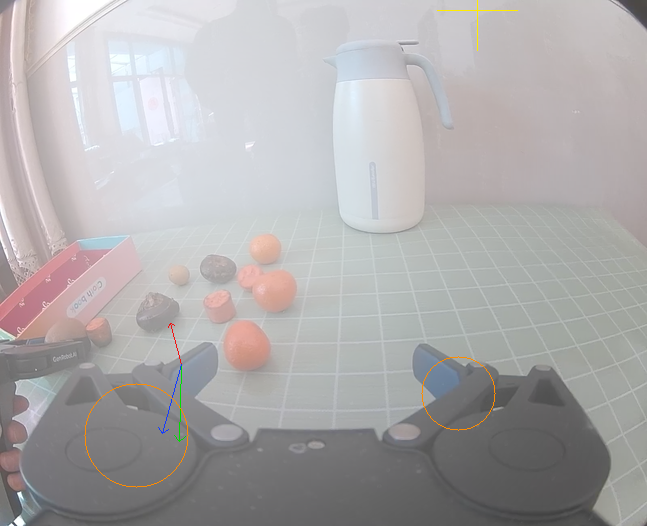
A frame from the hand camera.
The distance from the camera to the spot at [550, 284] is 0.275 metres.
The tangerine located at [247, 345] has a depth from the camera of 0.223 metres.
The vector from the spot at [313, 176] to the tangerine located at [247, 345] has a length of 0.379 metres.
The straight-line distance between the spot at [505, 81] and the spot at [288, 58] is 0.385 metres.
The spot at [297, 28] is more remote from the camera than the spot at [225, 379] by 0.145 metres.
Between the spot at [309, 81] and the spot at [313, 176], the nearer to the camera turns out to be the spot at [309, 81].
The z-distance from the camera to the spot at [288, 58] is 0.412 metres.
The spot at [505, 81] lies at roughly 0.373 metres from the camera.
